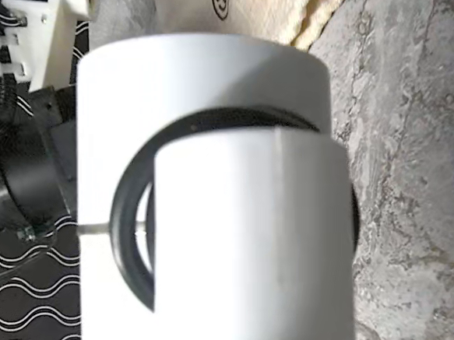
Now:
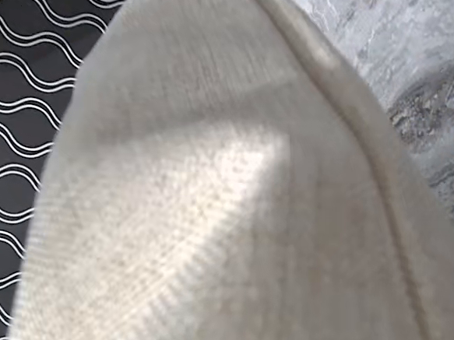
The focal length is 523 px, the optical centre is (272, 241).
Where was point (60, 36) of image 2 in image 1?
out of view
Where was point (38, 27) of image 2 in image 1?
out of view
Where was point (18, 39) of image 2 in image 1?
out of view
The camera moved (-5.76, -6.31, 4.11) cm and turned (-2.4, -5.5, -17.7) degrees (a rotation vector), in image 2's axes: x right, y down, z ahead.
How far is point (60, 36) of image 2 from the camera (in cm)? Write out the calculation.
Match in image 1: out of view, so can't triangulate
Depth by eye: about 68.0 cm
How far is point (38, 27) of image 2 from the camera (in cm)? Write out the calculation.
Match in image 1: out of view, so can't triangulate
Depth by eye: about 67.0 cm
